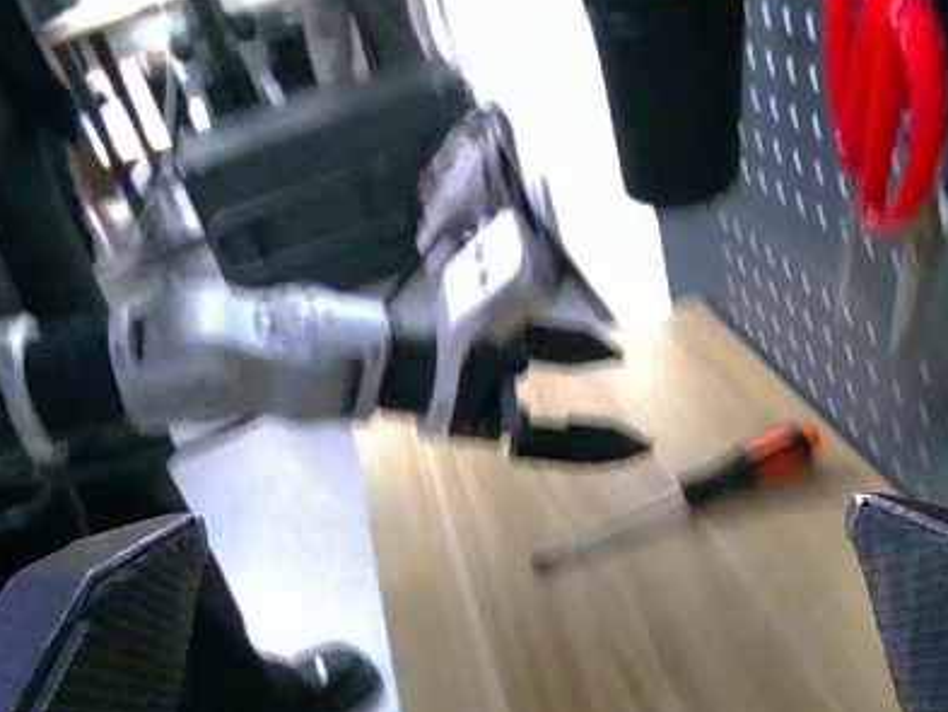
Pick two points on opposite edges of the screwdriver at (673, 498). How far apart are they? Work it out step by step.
True size: about 17.6 cm
Edges: (537, 553), (819, 440)
Size in the image = sqrt((819 - 537)^2 + (553 - 440)^2) = 304 px
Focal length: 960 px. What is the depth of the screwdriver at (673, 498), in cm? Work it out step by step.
Depth = focal length * true size / size in the image = 960 * 17.6 / 304 = 55.6 cm
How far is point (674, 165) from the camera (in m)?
0.470
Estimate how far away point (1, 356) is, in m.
0.452
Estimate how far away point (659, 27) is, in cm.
42.0
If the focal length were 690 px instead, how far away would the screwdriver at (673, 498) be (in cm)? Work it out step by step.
Depth = focal length * true size / size in the image = 690 * 17.6 / 304 = 39.9 cm
